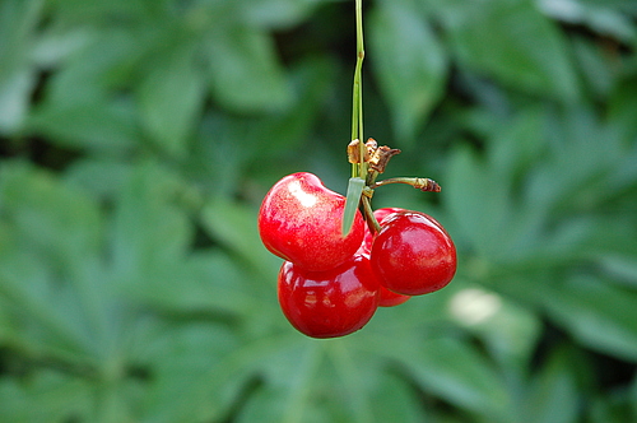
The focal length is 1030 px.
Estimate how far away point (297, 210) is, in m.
0.233
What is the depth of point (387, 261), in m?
0.239
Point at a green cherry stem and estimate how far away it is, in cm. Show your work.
Location: (410, 181)
Opposite edges: (370, 185), (438, 185)
Span in pixels = 438 − 370 = 68 px
Real span ≈ 1.6 cm
Depth = focal length × real span / span in pixels = 1030 × 1.6 / 68 = 24.2 cm
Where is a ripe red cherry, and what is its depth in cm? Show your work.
Location: (307, 223)
Opposite edges: (268, 193), (350, 256)
Span in pixels = √((350 − 268)² + (256 − 193)²) = 103 px
Real span ≈ 2.4 cm
Depth = focal length × real span / span in pixels = 1030 × 2.4 / 103 = 24.0 cm
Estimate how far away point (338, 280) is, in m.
0.244
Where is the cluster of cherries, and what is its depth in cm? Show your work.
Location: (347, 261)
Opposite edges: (263, 238), (451, 277)
Span in pixels = √((451 − 263)² + (277 − 238)²) = 192 px
Real span ≈ 4.5 cm
Depth = focal length × real span / span in pixels = 1030 × 4.5 / 192 = 24.1 cm
